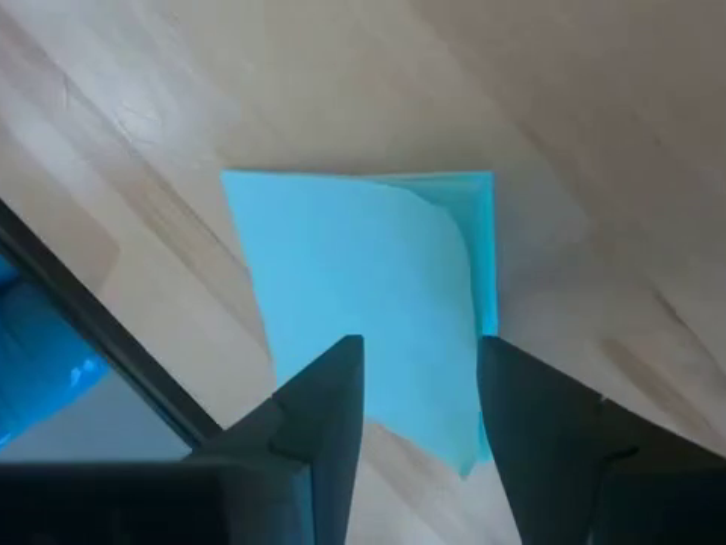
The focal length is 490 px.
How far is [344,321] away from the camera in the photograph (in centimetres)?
14.0

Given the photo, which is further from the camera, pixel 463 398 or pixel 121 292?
pixel 121 292

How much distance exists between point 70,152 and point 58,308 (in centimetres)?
8.6

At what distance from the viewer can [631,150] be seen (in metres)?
0.087

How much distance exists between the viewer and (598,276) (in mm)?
101

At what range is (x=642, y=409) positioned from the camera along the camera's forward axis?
111mm

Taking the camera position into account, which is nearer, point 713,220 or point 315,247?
point 713,220

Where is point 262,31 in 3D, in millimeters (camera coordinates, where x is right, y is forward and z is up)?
(-23, 112, 55)

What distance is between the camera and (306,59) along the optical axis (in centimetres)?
11.0

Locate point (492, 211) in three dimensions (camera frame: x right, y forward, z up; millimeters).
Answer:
(28, 104, 13)

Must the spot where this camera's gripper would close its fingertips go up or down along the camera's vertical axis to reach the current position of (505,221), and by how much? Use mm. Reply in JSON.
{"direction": "up", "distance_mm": 30}

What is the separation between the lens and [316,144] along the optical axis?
120mm

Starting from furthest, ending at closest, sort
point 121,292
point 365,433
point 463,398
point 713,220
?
point 121,292, point 365,433, point 463,398, point 713,220

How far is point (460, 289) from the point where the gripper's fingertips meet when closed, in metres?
0.018

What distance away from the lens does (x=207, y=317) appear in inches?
6.98

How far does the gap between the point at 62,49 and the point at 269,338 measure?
10.6 centimetres

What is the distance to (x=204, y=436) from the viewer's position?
0.726 feet

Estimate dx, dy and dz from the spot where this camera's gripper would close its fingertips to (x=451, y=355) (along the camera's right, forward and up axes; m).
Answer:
(0.007, 0.018, -0.003)

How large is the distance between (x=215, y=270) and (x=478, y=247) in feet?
0.300

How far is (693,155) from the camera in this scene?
8.2 cm

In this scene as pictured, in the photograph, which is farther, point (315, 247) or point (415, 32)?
point (315, 247)

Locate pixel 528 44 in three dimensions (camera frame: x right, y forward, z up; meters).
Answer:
(0.030, 0.087, 0.041)

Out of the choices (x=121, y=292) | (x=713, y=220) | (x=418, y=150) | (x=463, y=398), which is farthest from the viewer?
(x=121, y=292)

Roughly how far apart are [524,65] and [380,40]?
0.030 metres

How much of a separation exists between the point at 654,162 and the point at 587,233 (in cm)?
1.8

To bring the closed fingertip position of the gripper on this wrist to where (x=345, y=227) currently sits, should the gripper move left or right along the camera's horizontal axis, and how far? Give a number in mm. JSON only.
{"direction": "left", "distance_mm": 20}
